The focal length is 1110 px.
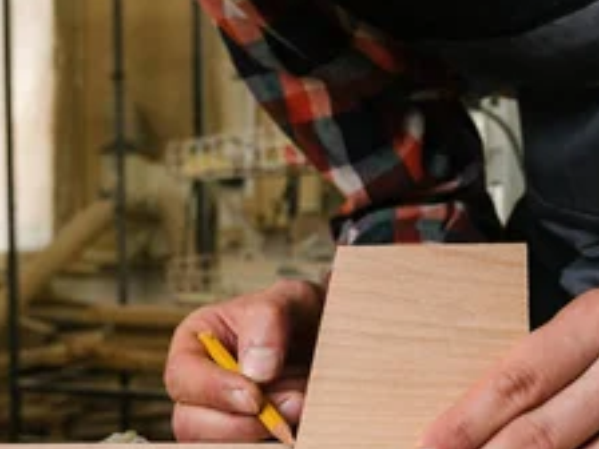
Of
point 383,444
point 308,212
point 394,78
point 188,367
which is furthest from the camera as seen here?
point 308,212

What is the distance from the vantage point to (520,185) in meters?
2.35

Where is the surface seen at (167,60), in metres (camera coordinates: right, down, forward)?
(-0.55, -0.70, 4.77)

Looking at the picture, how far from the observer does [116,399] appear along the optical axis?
11.7ft

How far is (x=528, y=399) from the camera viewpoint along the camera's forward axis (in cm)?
63

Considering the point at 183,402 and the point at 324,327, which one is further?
the point at 183,402

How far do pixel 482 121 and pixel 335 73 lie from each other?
4.37ft

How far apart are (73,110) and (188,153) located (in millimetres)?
1716

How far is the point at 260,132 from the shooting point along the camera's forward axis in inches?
122

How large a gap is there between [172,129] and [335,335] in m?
4.09

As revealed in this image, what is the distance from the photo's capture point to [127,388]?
342 cm

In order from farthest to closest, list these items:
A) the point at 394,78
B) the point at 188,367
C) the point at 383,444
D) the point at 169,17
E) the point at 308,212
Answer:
the point at 169,17 > the point at 308,212 > the point at 394,78 > the point at 188,367 > the point at 383,444

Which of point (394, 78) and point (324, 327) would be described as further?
point (394, 78)

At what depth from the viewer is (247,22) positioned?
1.24 meters

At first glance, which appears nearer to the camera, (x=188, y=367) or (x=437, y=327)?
(x=437, y=327)

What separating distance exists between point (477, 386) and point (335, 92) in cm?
64

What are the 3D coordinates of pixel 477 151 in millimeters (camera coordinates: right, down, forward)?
(209, -86, 1297)

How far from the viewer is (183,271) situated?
3122 mm

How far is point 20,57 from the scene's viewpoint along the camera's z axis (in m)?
4.90

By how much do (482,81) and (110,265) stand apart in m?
3.67

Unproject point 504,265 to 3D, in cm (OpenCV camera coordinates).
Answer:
(14, 3, 74)

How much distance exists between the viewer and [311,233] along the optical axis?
3.25 metres

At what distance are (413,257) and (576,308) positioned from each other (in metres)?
0.15
